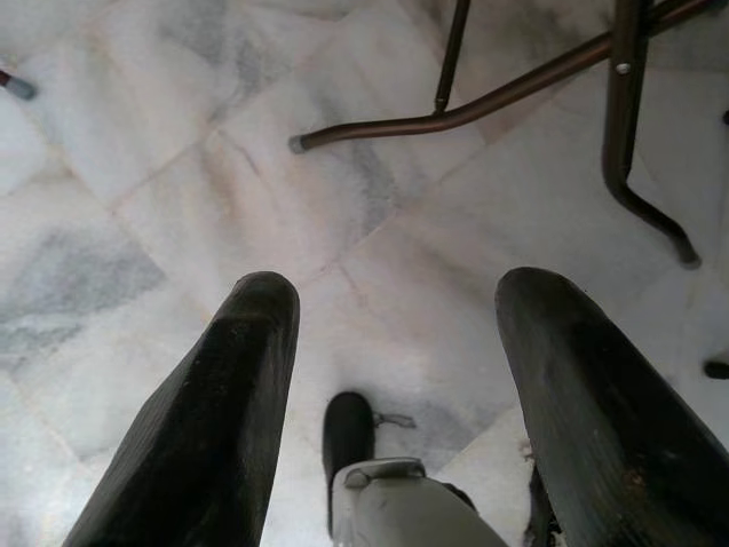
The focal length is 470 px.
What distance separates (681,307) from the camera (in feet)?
2.290

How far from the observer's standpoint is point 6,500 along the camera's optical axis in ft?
2.028

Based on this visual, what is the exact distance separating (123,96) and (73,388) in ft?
1.433

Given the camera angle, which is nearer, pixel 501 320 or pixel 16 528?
pixel 501 320

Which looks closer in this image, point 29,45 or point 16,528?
point 16,528

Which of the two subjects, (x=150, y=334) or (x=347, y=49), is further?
(x=347, y=49)

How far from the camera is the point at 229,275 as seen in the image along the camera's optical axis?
2.211 ft

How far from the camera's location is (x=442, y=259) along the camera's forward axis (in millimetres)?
691

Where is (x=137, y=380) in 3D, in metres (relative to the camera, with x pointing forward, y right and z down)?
(0.646, -0.314, 0.149)

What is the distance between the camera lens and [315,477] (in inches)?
25.03

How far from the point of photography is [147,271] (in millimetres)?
671

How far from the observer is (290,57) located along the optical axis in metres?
0.735

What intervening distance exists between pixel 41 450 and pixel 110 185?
0.378m

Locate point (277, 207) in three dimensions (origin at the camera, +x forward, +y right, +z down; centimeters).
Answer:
(69.4, -12.9, -9.7)

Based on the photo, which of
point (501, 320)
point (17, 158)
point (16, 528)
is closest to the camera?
point (501, 320)

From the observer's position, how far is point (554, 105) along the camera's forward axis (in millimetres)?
752

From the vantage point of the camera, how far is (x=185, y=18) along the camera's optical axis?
0.740 meters

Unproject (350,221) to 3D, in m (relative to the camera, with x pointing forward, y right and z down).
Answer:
(0.695, -0.020, -0.077)

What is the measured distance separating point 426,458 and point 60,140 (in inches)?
28.03

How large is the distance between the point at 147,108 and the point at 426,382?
589 millimetres

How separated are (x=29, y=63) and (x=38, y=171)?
176 mm

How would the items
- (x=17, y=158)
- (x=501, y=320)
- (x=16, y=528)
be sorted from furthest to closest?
(x=17, y=158)
(x=16, y=528)
(x=501, y=320)

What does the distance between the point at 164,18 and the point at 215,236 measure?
36.9cm
